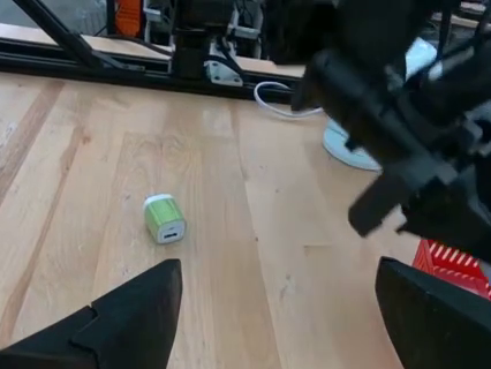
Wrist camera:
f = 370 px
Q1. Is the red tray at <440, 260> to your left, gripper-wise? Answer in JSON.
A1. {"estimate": false}

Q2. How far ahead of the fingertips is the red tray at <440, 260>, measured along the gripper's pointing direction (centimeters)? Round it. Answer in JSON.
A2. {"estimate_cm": 20}

